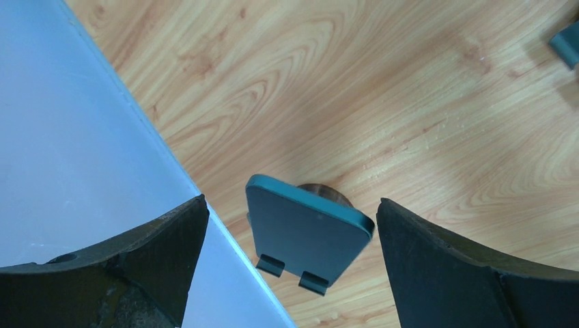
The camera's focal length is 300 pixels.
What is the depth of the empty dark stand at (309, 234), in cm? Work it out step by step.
Physical span: about 6.9 cm
Opposite edges: (248, 209), (358, 255)
Span in the image = sqrt((358 - 248)^2 + (255 - 209)^2) = 119 px
Distance from the camera = focal length * physical span / span in the image = 300 * 6.9 / 119 = 17.4 cm
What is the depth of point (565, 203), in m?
0.25
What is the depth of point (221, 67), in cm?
31.0
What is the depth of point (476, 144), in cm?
25.5
